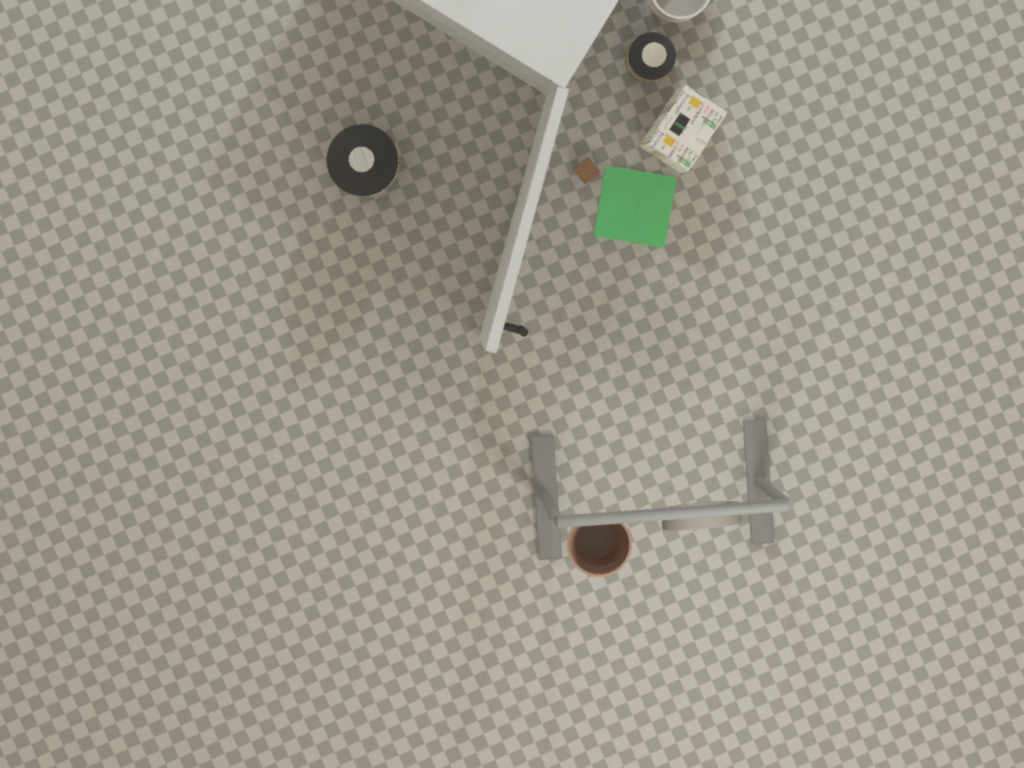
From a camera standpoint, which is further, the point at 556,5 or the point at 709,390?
the point at 709,390

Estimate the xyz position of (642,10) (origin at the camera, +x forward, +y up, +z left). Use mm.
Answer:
(5085, 478, -167)

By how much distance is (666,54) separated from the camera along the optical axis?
16.320ft

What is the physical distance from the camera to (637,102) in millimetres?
5090

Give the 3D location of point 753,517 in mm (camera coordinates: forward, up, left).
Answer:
(5105, -172, -310)

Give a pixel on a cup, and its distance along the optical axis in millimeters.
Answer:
(599, 548), 4810 millimeters

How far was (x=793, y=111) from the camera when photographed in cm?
509.6

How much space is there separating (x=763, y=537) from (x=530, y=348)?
1.266 feet

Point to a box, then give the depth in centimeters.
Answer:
(683,129), 491.3 centimeters

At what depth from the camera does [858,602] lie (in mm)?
5125

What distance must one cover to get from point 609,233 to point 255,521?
1.923 feet

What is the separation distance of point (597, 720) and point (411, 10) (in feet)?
3.09

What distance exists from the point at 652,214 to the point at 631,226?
0.102ft

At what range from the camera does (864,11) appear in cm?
509.2

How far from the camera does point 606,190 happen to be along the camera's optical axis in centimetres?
509.0

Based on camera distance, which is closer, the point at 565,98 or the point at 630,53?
the point at 565,98

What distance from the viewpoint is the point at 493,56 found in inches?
199.48

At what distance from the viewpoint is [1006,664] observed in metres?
5.13
